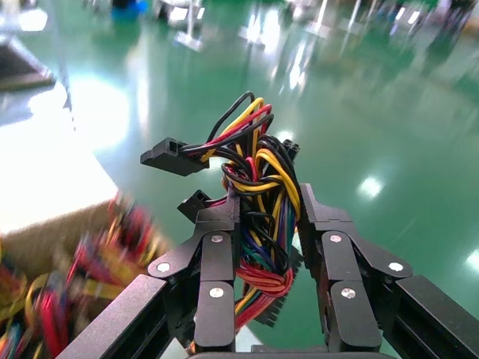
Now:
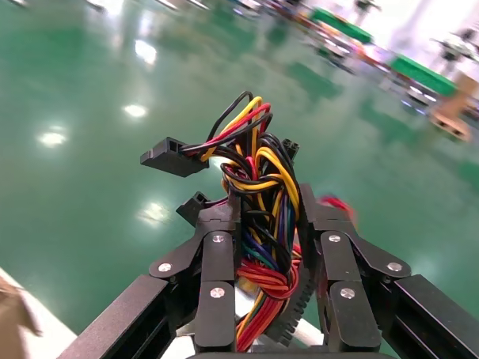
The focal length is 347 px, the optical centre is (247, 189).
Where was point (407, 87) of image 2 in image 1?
out of view
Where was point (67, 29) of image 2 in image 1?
[232, 67]
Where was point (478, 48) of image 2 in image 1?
out of view
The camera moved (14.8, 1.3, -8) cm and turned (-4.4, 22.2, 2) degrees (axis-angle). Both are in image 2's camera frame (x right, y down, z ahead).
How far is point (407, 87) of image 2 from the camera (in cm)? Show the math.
Same point in image 1: out of view, so can't triangulate
Estimated depth ≈ 490.8 cm
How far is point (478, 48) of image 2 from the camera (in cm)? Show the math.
Same point in image 1: out of view, so can't triangulate
Estimated depth ≈ 497.8 cm
